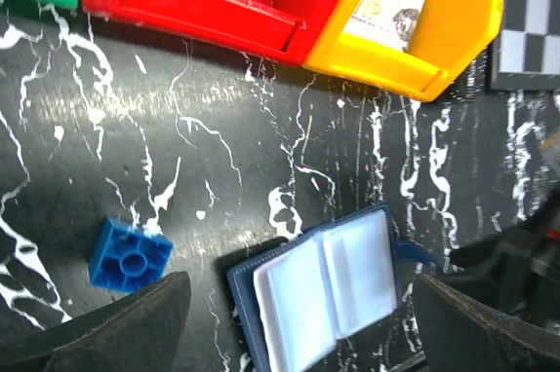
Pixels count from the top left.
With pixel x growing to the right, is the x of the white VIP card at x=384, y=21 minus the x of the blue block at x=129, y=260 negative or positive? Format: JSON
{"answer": "positive"}
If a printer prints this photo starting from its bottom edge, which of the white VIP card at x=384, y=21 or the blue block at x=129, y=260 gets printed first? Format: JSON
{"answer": "the blue block"}
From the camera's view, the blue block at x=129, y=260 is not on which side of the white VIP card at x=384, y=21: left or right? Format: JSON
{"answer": "right"}
